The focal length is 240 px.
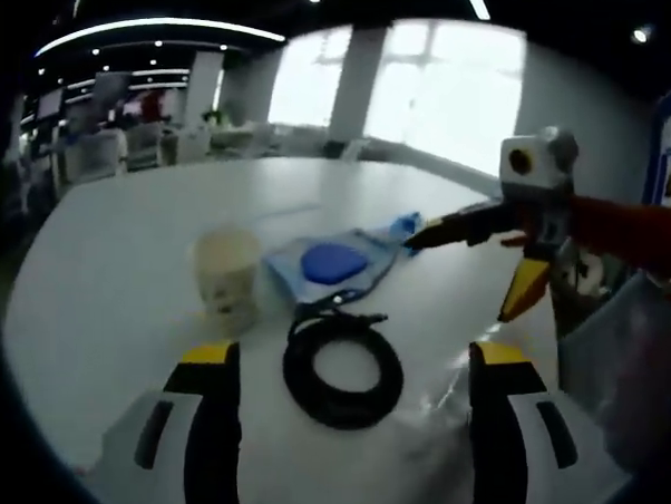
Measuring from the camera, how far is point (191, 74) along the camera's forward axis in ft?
10.541

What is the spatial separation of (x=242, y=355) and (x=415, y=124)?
2.776 m

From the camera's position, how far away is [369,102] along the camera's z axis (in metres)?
2.532

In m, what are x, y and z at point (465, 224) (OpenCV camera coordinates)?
(0.112, -0.023, 0.182)

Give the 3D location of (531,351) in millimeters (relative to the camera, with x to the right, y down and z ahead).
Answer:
(264, 141, 219)

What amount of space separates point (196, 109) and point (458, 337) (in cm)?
578.2

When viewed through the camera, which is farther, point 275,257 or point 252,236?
point 275,257

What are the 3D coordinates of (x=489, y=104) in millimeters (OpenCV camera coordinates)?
(1501, -1466, 1627)

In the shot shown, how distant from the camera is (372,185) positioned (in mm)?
870

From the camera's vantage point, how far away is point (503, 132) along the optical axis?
164.0 cm

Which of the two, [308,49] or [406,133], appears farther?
[308,49]

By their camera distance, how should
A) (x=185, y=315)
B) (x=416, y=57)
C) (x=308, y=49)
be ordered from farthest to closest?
(x=308, y=49) > (x=416, y=57) > (x=185, y=315)

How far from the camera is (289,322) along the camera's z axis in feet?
0.762

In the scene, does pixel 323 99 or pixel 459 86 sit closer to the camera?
pixel 459 86

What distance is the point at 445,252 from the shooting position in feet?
1.491

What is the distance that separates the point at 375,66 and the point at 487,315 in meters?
3.184

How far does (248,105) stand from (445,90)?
4.040m

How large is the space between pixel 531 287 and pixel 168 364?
0.279 metres

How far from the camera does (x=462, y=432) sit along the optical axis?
5.38 inches

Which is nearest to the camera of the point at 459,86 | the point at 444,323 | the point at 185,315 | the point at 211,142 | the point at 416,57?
the point at 185,315

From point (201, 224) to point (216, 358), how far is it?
355 mm

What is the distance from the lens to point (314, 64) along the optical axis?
2914 millimetres

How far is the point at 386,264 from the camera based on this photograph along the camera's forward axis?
0.349 meters
